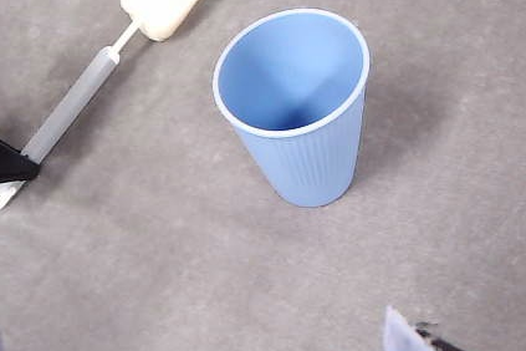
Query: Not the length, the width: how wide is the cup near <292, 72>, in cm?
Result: 7.8 cm.
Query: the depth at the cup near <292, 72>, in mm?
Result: 343 mm.
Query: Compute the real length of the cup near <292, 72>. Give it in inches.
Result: 4.4 in.
